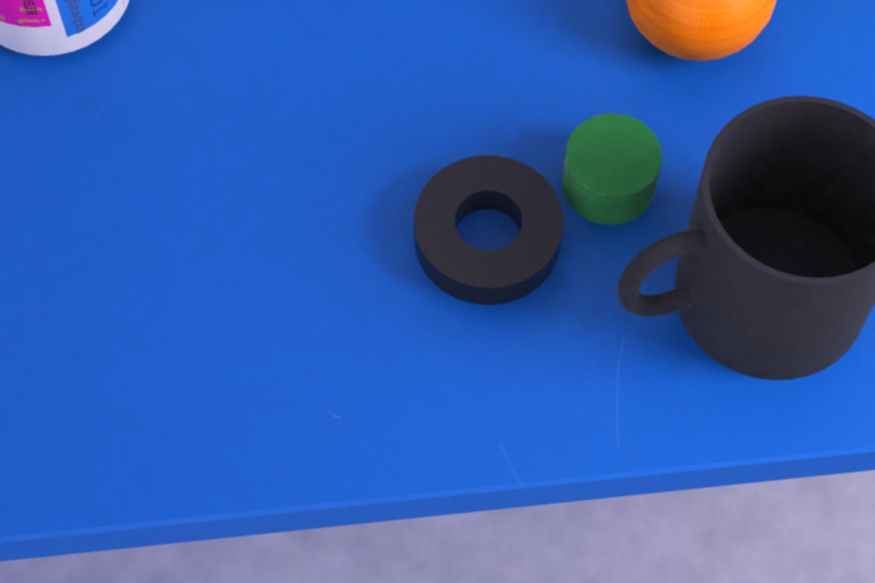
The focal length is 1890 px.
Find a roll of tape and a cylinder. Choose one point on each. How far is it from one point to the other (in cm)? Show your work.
Roll of tape: at (504, 196), depth ≈ 89.8 cm
Cylinder: at (611, 168), depth ≈ 89.0 cm
Offset in the image plane ≈ 5.2 cm
Depth offset = 89.8 - 89.0 = 0.8 cm
Distance = sqrt(offset in the image plane^2 + depth offset^2) = sqrt(5.2^2 + 0.8^2) = 5.3 cm
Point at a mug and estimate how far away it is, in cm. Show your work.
Pixel: (787, 221)
Edge pixels: (710, 356), (852, 107)
Size in the image = sqrt((852 - 710)^2 + (356 - 107)^2) = 287 px
Actual size ≈ 13.4 cm
Depth = focal length * actual size / size in the image = 1890 * 13.4 / 287 = 88.2 cm
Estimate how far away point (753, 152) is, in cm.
85.6
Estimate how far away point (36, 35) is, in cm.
92.8
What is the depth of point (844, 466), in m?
0.877
